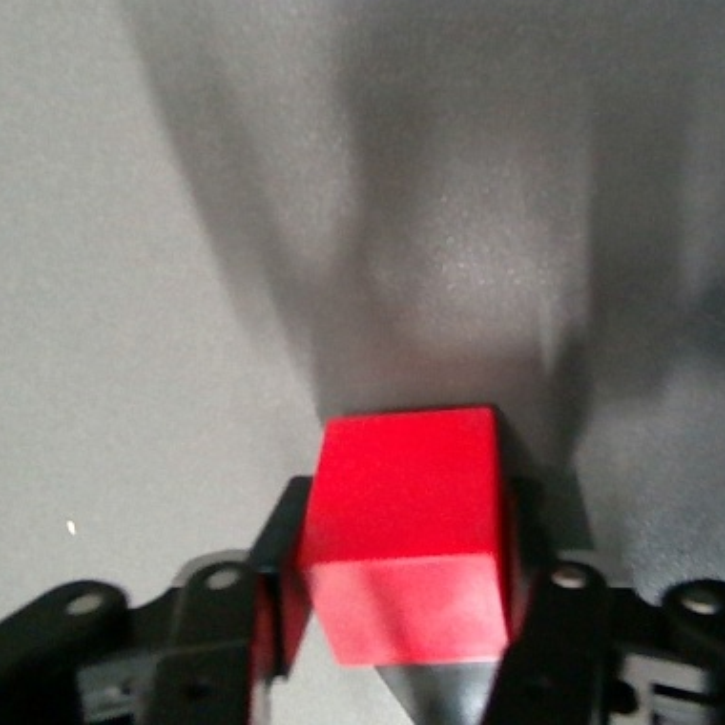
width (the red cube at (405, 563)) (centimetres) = 3.6
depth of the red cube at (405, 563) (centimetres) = 12.8
